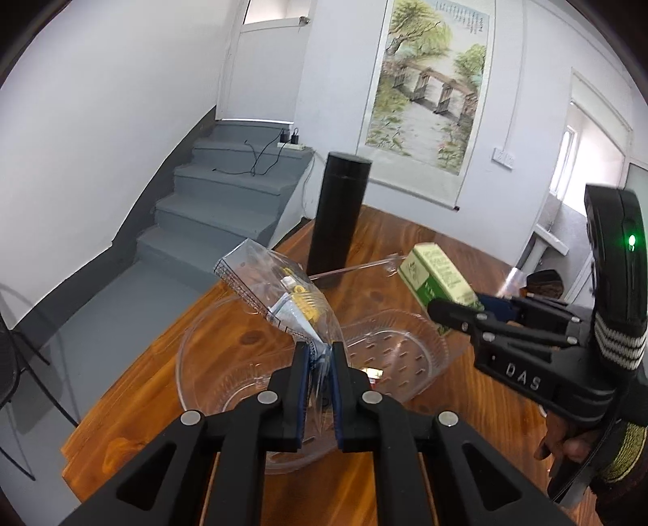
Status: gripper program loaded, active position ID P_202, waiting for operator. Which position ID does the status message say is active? P_202
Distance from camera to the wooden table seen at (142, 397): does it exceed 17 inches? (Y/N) N
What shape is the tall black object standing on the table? It is a tall cylinder.
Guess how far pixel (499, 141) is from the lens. Approximately 42.2 inches
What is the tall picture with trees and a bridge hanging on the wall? It is a hanging scroll with a landscape painting.
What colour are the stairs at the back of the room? The stairs are grey.
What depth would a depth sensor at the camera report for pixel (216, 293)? Approximately 14.3 inches
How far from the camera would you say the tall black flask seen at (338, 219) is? Approximately 13.2 inches
